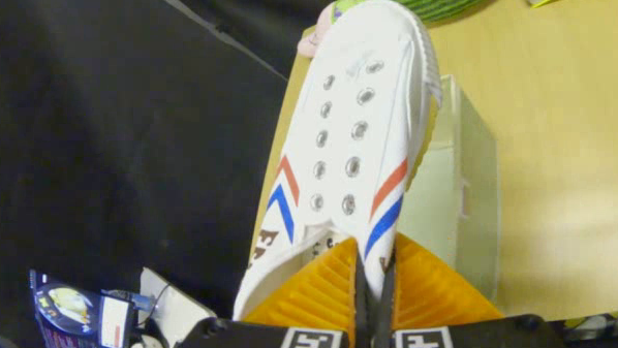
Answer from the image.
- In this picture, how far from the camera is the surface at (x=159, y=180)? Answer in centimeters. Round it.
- Roughly 105 cm.
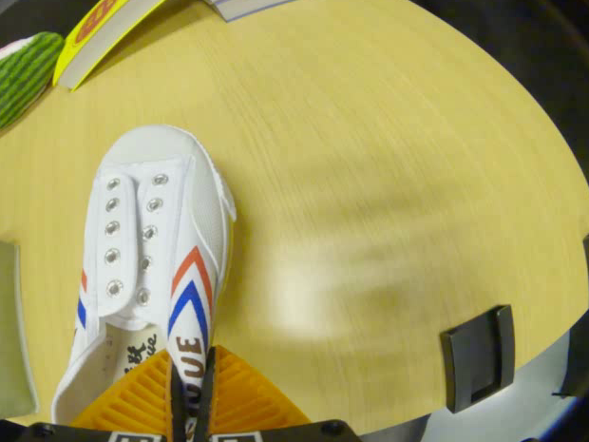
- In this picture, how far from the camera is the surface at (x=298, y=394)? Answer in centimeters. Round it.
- Roughly 20 cm.
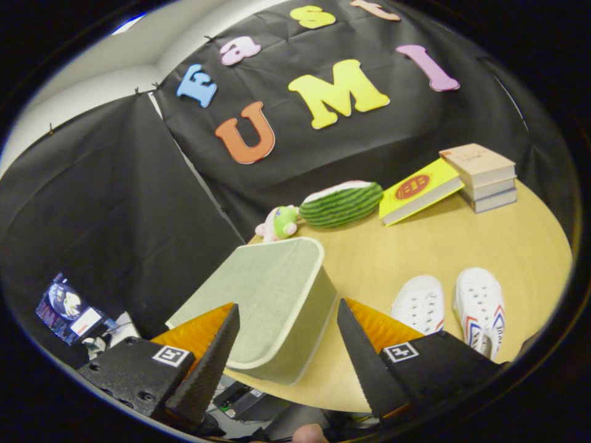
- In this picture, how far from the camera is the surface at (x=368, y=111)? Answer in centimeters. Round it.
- Roughly 67 cm.
